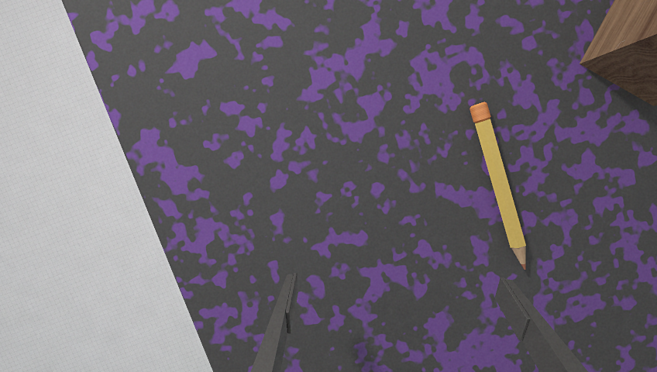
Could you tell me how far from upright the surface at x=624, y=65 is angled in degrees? 0 deg
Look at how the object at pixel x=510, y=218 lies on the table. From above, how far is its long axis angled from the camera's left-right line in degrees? 72 deg
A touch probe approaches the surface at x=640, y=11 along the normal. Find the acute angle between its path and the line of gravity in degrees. 90 deg
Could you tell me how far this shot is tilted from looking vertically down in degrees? 4 deg
